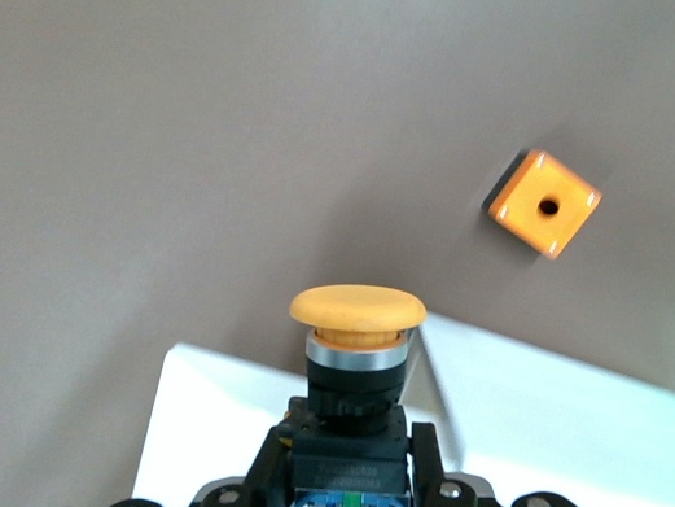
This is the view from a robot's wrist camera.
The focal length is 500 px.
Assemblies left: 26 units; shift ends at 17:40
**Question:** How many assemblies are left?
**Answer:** 26 units

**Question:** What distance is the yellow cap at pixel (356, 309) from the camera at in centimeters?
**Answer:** About 14.0 cm from the camera.

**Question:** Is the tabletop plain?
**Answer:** Yes, it's plain

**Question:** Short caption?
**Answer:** Gripper camera view of button parts

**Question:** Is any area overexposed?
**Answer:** Yes, the white surfaces near the bottom

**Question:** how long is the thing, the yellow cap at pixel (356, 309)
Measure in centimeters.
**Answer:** It comes to about 3.7 cm.

